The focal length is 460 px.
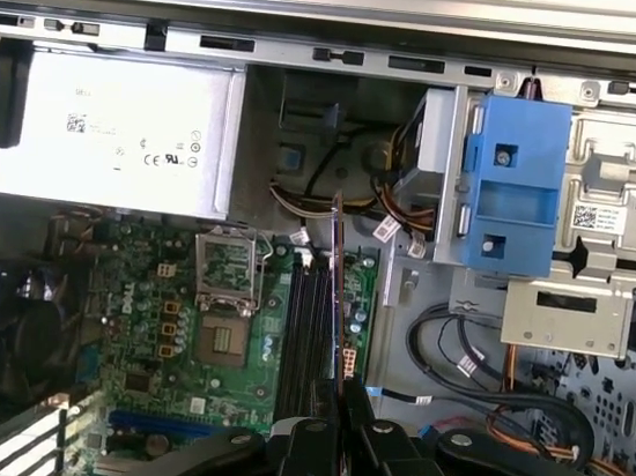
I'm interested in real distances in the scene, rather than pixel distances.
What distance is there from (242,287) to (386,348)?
0.131 metres

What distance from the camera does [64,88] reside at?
0.777 feet

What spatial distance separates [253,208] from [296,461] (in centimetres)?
22.1

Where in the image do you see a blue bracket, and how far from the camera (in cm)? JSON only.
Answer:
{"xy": [515, 179], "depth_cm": 21.6}

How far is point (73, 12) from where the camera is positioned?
22.4 centimetres

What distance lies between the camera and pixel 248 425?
1.218 ft

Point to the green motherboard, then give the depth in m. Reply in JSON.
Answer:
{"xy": [157, 319], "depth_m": 0.375}

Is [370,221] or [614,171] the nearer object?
[614,171]

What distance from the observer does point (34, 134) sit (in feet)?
0.777

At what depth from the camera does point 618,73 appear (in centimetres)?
21.5

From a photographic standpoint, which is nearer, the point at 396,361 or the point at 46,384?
the point at 46,384

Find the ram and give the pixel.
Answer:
(338, 284)

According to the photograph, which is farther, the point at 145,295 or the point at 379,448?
the point at 145,295

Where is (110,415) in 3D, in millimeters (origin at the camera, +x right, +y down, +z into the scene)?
(-175, 149, 373)

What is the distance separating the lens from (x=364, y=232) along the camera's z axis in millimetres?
380

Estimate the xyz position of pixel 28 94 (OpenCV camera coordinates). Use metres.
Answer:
(-0.152, -0.076, 0.237)

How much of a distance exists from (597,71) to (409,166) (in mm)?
98

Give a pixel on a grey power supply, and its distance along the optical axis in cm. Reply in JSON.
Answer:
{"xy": [111, 133], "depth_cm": 23.6}

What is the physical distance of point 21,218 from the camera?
28.4cm

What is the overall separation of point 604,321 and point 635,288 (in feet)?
0.073

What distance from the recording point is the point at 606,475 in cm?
27.8
